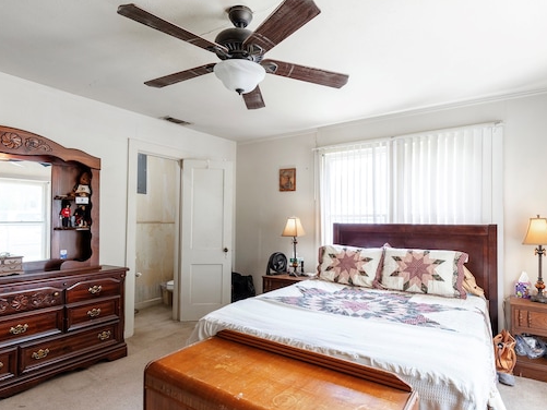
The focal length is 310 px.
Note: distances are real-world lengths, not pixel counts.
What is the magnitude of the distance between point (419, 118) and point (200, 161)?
2.74 m

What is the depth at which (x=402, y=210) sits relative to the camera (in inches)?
135

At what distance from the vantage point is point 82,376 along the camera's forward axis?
2.62m

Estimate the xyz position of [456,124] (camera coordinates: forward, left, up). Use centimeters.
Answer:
(321, -191, 83)

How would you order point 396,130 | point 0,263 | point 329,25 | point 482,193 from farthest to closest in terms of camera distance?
point 396,130, point 482,193, point 0,263, point 329,25

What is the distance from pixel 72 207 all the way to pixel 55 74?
1.19 m

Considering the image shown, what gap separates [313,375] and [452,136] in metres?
2.90

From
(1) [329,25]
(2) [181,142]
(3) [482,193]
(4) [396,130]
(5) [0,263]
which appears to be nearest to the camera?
(1) [329,25]

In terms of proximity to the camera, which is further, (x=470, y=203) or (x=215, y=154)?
(x=215, y=154)

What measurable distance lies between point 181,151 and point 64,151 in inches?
58.4

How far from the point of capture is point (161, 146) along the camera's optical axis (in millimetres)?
3928

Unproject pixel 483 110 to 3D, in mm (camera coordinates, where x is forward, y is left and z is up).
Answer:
(3088, -2099, 943)

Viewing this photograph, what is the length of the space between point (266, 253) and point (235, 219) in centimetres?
81

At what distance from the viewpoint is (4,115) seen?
2.73m

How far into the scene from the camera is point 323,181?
4.06 m

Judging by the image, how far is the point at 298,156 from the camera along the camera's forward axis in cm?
437

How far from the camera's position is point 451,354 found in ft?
4.60

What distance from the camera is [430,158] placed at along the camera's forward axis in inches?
130

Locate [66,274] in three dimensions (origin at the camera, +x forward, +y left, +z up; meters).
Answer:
(2.67, 1.74, -0.58)

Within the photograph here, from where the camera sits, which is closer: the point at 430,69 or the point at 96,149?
the point at 430,69

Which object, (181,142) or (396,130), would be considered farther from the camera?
(181,142)

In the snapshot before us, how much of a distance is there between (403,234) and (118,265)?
10.2ft

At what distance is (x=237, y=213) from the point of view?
4983 millimetres
